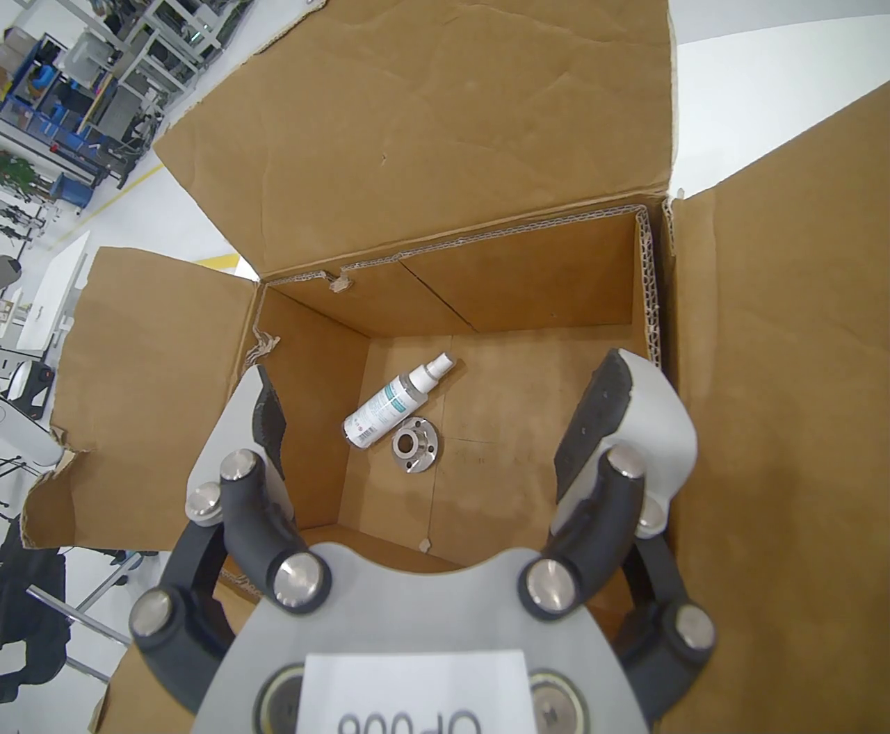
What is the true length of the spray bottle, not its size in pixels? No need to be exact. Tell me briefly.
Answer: It measures roughly 136 millimeters.
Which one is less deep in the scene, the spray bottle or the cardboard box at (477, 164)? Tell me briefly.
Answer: The cardboard box sits closer.
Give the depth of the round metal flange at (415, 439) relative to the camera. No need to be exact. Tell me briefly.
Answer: It's roughly 322 millimeters from the lens.
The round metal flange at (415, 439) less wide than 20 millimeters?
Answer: no
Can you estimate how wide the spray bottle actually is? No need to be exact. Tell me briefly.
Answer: roughly 38 millimeters
